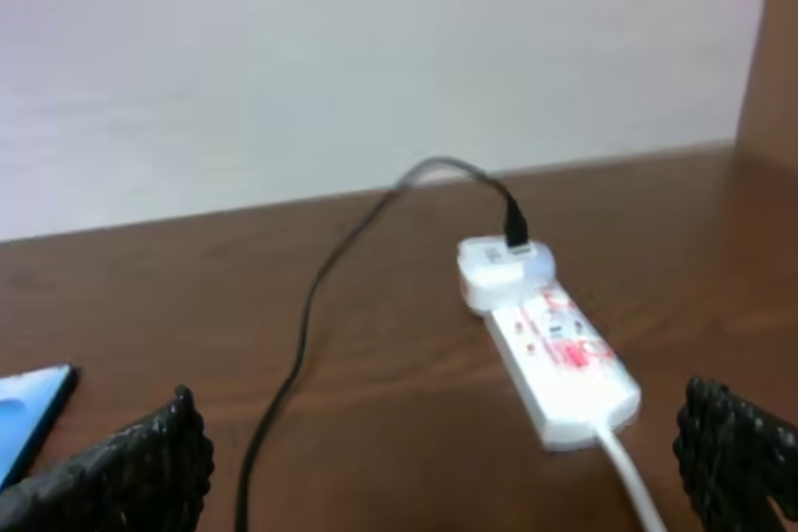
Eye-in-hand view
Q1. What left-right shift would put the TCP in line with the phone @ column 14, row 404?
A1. It's 290 mm left.

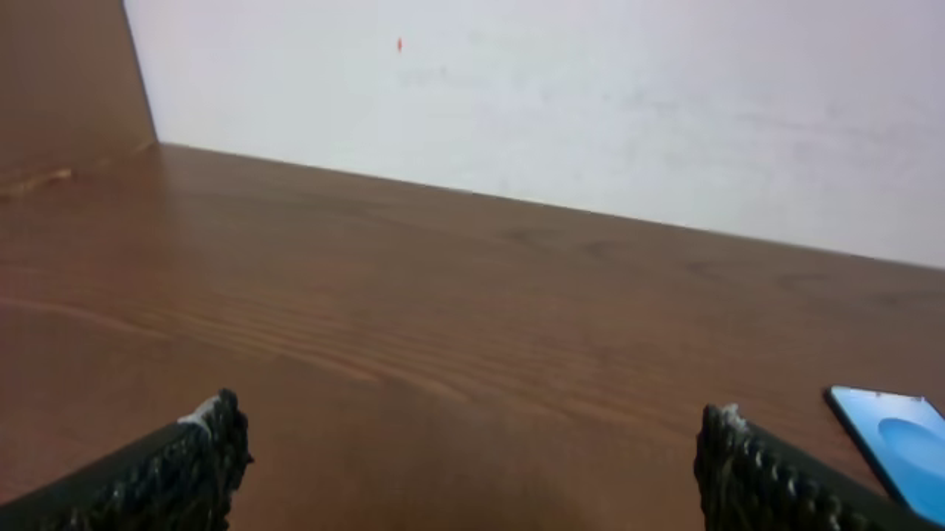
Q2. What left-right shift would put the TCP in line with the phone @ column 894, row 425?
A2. It's 291 mm right.

